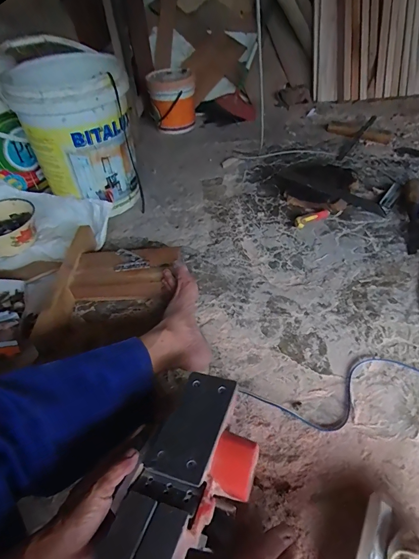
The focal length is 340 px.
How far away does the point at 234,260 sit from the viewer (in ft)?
2.907

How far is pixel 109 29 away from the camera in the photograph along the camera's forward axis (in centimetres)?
126.2

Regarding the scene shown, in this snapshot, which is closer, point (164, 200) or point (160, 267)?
point (160, 267)

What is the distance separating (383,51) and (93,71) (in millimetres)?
1296

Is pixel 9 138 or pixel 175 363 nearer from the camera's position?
pixel 175 363

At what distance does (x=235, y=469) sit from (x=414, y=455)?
32.0cm

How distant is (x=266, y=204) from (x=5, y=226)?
73.6 cm

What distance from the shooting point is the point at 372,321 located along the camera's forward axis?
72.1cm

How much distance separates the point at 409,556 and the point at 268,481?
194 millimetres

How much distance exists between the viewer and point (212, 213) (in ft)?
3.406

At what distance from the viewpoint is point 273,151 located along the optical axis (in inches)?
51.97

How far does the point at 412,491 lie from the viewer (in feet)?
1.645

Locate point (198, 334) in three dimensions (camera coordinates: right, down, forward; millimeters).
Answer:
(-21, 108, 663)

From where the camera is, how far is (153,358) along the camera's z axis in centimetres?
59.9

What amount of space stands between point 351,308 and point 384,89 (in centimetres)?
127.9

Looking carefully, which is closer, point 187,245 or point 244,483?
point 244,483

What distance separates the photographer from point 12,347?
652 millimetres

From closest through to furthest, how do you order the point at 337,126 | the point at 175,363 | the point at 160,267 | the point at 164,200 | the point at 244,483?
the point at 244,483, the point at 175,363, the point at 160,267, the point at 164,200, the point at 337,126

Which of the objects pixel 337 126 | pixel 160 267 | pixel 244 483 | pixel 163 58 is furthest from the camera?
pixel 163 58

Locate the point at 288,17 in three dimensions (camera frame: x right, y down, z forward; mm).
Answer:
(365, -1206, 1663)

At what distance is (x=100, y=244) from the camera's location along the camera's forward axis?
0.967 m

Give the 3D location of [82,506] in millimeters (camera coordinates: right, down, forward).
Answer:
(-135, 240, 348)

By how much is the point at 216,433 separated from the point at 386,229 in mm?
772
